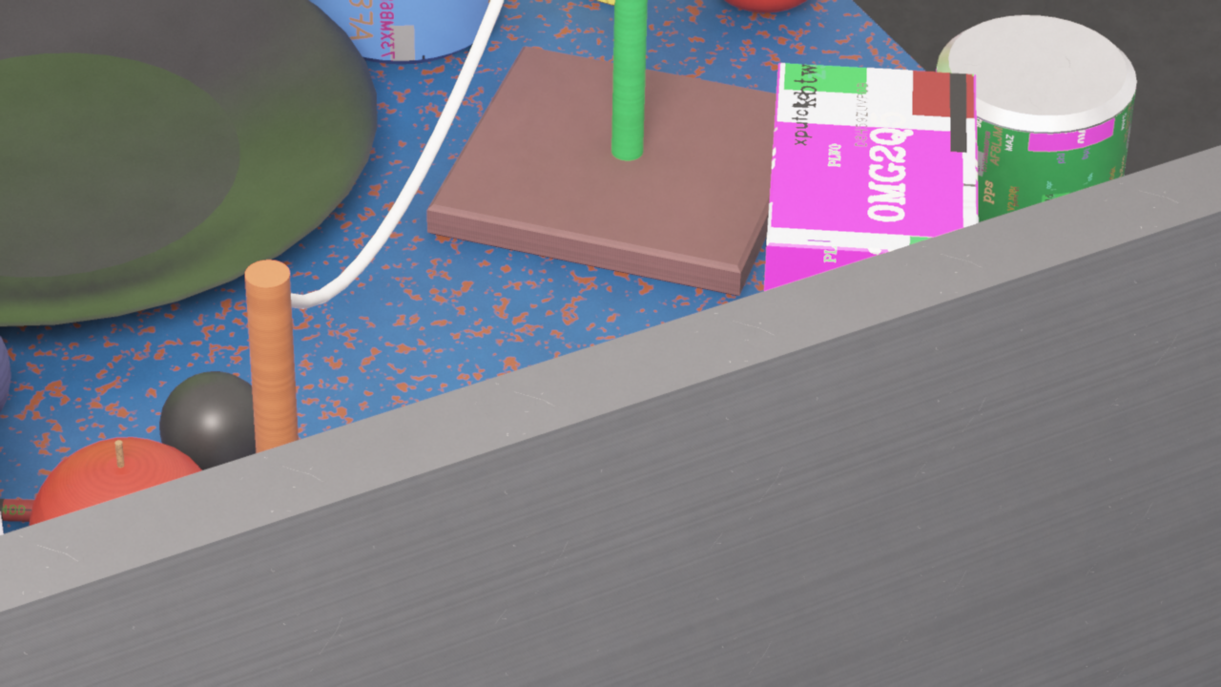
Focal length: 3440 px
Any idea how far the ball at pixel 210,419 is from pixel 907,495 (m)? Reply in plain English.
The distance from the ball at pixel 210,419 to pixel 907,495 is 0.52 m.
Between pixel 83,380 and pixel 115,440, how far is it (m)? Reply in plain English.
Straight-line distance, pixel 115,440 to pixel 83,380: 0.12 m.
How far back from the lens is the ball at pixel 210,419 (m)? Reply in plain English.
From the viewpoint of this photo, the ball at pixel 210,419 is 1.23 m away.
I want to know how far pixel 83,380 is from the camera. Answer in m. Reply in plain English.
From where the picture was taken, pixel 83,380 is about 1.30 m away.
